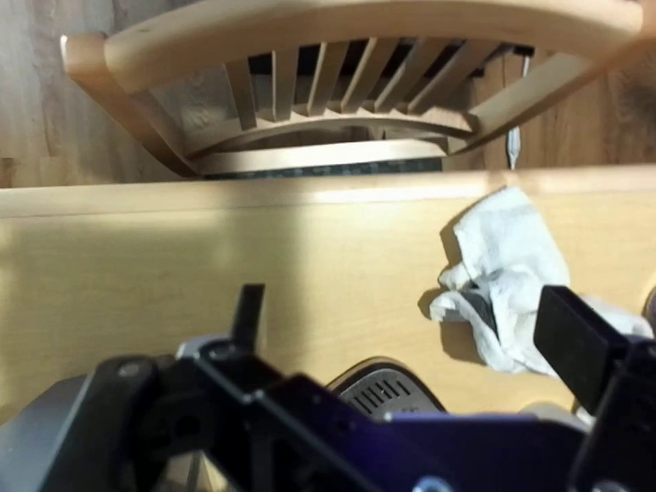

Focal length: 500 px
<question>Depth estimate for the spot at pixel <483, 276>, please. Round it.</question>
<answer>approx. 48 centimetres</answer>
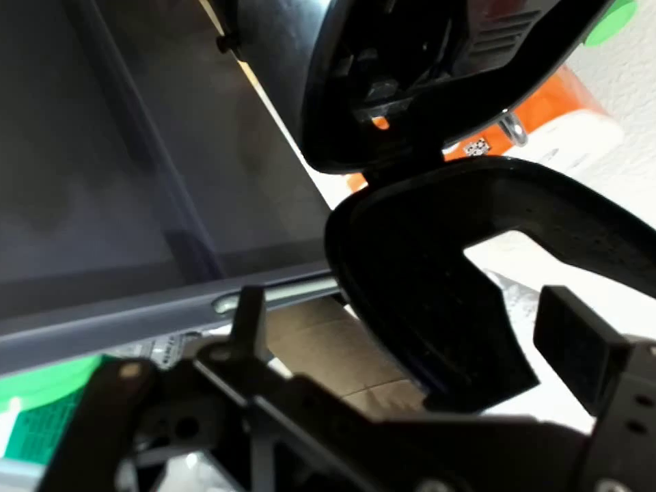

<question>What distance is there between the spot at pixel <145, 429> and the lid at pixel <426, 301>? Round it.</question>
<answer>approx. 13 centimetres</answer>
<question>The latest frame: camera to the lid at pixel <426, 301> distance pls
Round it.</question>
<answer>approx. 20 centimetres</answer>
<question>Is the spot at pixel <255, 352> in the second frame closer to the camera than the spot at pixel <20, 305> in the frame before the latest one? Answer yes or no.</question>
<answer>yes</answer>
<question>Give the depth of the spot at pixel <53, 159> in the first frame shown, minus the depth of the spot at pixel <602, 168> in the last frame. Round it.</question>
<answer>47 centimetres</answer>
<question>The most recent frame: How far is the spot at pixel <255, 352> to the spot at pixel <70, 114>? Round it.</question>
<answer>approx. 15 centimetres</answer>
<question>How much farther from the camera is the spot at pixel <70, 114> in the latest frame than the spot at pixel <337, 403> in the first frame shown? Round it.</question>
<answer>12 centimetres</answer>
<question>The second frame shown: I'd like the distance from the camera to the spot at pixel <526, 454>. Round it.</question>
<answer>approx. 9 centimetres</answer>
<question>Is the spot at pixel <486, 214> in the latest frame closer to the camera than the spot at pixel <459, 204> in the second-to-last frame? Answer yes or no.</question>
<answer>yes</answer>
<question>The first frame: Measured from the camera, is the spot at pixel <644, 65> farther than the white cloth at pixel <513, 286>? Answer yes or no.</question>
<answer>yes</answer>
